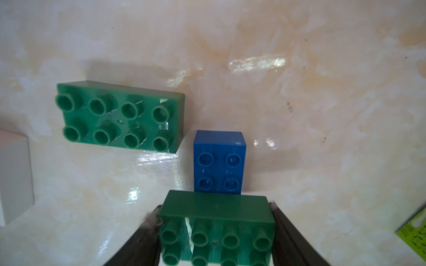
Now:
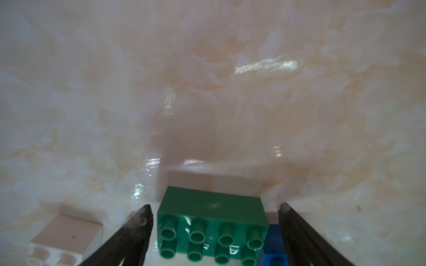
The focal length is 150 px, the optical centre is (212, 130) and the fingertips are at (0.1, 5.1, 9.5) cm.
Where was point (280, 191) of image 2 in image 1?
[204, 85]
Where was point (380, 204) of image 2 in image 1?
[311, 100]
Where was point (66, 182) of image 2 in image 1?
out of view
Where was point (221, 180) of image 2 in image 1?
[141, 73]
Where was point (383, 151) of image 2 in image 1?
[300, 27]
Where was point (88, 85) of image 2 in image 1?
out of view
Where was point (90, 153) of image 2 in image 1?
out of view
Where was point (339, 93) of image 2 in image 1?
out of view
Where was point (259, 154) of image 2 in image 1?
[172, 35]
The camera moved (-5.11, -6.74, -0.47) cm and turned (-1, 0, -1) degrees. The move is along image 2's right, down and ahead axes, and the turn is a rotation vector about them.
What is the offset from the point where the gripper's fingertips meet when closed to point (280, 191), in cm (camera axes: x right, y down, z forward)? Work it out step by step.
Same point in image 1: (204, 85)
Lens distortion: small
With the camera's turn undone = (204, 85) rotated by (1, 0, 1) degrees = (205, 82)
Disparity in y = 82 - 191 = -109 px
Pixels from centre = 82 - 130 = -48 px
Depth = (focal length · move down - pixels from centre · move ahead) / disparity = (150 · (-6.74) - (-48) · (-0.47)) / (-109) = (-1011 - 22.56) / (-109) = -1033.56 / (-109) = 9.5 cm
Right of the camera ≈ 4.3 cm
Down from the camera ≈ 3.6 cm
From the fingertips = (right, down, depth) - fingertips = (4.3, 3.6, 9.5) - (0.1, 5.1, 9.5) = (4.2, -1.5, 0.0) cm
Between the fingers? maybe
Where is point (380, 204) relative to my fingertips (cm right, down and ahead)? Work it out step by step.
Same point in image 1: (311, 100)
Lens distortion: small
With the camera's turn undone = (311, 100) rotated by (1, 0, 1) degrees = (312, 99)
Disparity in y = 99 - 204 = -105 px
Pixels from centre = 99 - 130 = -31 px
Depth = (focal length · move down - pixels from centre · move ahead) / disparity = (150 · (-6.74) - (-31) · (-0.47)) / (-105) = (-1011 - 14.57) / (-105) = -1025.57 / (-105) = 9.8 cm
Right of the camera ≈ 11.1 cm
Down from the camera ≈ 4.5 cm
From the fingertips = (right, down, depth) - fingertips = (11.1, 4.5, 9.8) - (0.1, 5.1, 9.5) = (11.0, -0.6, 0.3) cm
Between the fingers? no
